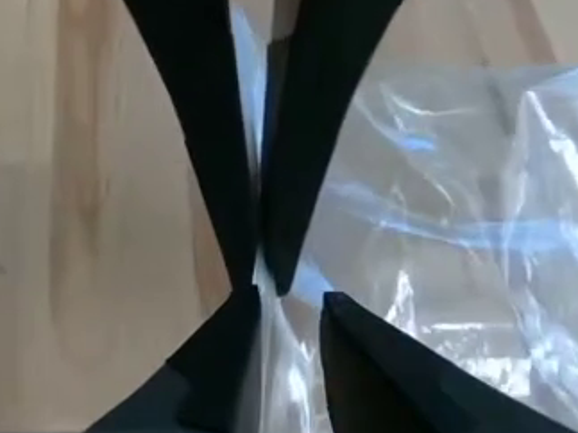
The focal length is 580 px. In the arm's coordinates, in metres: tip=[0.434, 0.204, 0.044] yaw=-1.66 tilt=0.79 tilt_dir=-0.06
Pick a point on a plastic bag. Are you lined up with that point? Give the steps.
Plastic bag: pixel (553, 224)
Where the gripper would land, going straight down: (284, 365)
Offset right in the image ≈ 0.085 m
Offset up in the image ≈ 0.043 m
Image right, in the arm's axes = (cos(yaw), sin(yaw)) = (cos(-1.66), sin(-1.66)) = (-0.089, -0.996)
Image up, in the arm's axes = (-sin(yaw), cos(yaw)) = (0.996, -0.089)
Move = offset right × image right + offset up × image up = 0.085 × (-0.089, -0.996) + 0.043 × (0.996, -0.089) = (0.035, -0.088) m
New position = tip + move = (0.434, 0.204) + (0.035, -0.088) = (0.469, 0.116) m
Distance to move = √(0.035² + (-0.088)²) = 0.095 m
Lined up (within 0.02 m)? 0.095 ≥ 0.02, so no
